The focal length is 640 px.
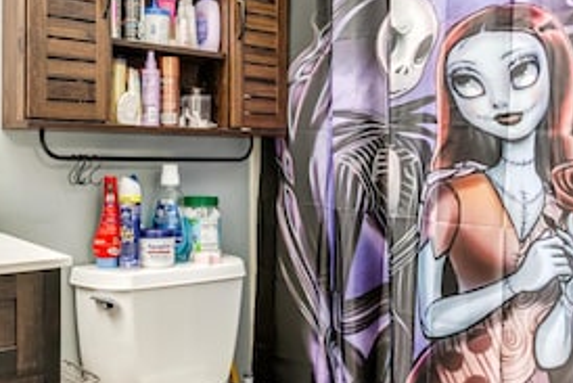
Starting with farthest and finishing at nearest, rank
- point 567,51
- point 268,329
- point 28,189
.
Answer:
point 268,329 > point 28,189 > point 567,51

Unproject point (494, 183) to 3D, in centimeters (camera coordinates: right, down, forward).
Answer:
(43, -2, 141)

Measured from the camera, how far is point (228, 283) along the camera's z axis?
169 centimetres

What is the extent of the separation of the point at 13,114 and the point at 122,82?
0.29 meters

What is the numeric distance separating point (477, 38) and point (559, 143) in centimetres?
28

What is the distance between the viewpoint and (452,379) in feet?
4.88

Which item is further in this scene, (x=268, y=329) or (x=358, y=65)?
(x=268, y=329)

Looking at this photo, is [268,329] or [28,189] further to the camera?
[268,329]

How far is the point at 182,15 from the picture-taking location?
1.72m

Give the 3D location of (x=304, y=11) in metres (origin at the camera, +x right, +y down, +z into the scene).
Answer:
(0.04, -0.51, 1.82)

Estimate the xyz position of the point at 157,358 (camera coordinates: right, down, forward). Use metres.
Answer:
(-0.32, 0.41, 1.55)

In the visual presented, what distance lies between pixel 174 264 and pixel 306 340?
1.50 ft

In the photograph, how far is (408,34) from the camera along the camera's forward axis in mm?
1540

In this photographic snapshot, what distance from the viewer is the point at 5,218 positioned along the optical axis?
1.50 meters

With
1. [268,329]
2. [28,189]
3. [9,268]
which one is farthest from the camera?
[268,329]

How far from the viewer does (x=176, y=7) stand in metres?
1.72

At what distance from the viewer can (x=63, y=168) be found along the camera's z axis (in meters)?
1.60

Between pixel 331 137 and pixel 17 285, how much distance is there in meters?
0.95

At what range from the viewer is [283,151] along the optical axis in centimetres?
190

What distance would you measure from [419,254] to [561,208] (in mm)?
323

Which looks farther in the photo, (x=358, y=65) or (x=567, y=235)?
(x=358, y=65)

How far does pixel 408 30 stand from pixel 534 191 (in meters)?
0.47

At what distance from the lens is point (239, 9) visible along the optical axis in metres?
1.75
